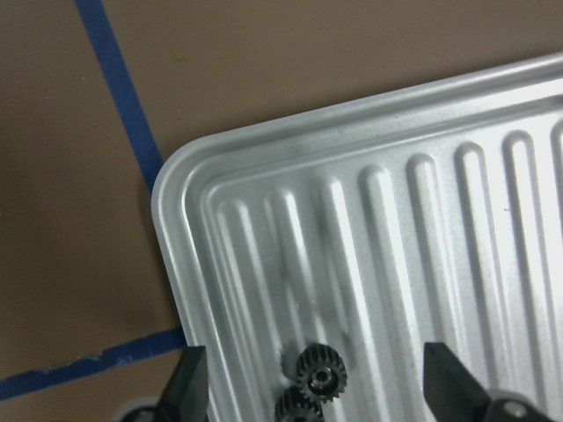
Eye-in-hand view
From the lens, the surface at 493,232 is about 17.2 cm away.
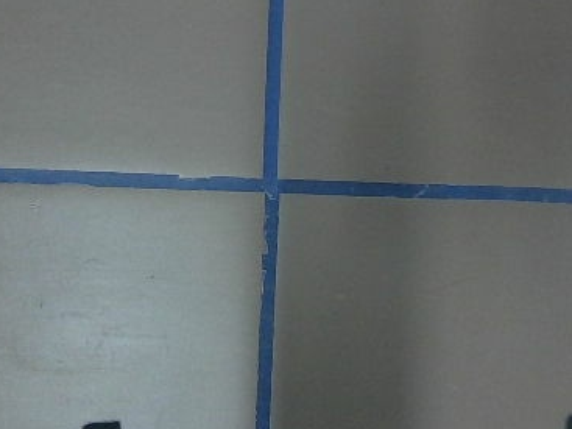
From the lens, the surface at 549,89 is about 49.8 cm away.
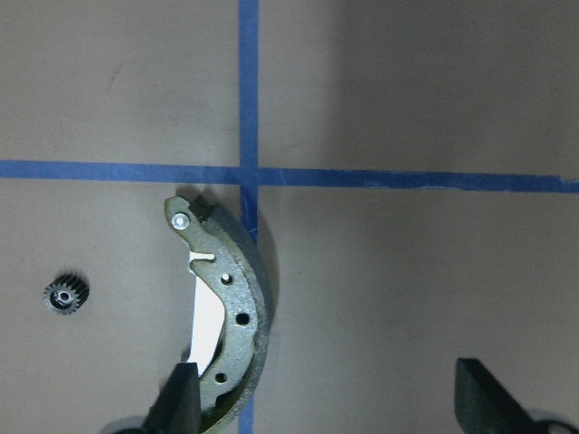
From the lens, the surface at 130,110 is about 22.2 cm away.
